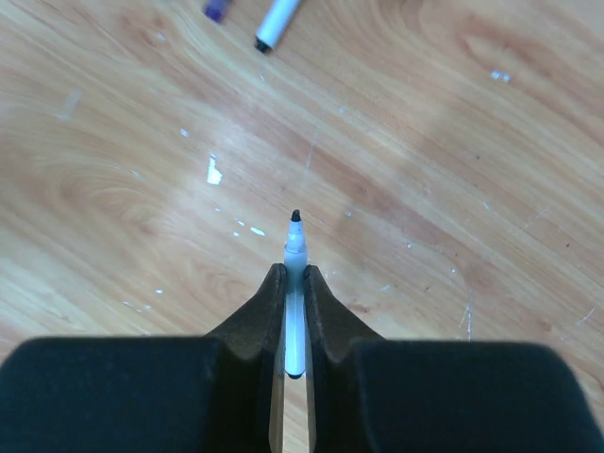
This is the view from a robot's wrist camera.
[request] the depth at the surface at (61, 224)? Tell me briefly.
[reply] Estimated at 23.2 centimetres.
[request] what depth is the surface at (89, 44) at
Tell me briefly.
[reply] Looks like 20.2 centimetres.
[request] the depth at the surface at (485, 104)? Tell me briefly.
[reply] Maybe 18.7 centimetres.
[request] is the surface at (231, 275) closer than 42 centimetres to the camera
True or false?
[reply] true
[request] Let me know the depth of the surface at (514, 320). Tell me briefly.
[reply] 21.4 centimetres, roughly.
